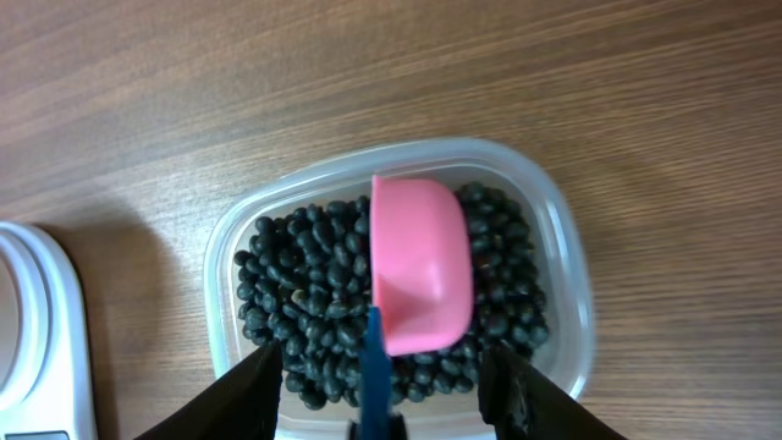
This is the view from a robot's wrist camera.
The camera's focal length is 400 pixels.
the white scale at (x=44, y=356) sideways correction (centimetres) = 24.2 to the left
gripper advance to level with the pink scoop (centimetres) = 4.5
left or right from the fingertips to the pink scoop = right
